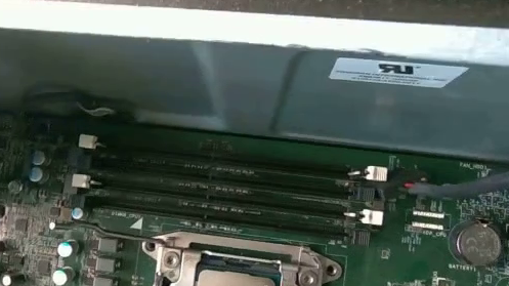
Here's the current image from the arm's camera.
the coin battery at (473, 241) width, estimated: 21 millimeters
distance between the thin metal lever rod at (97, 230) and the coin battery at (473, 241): 186 millimeters
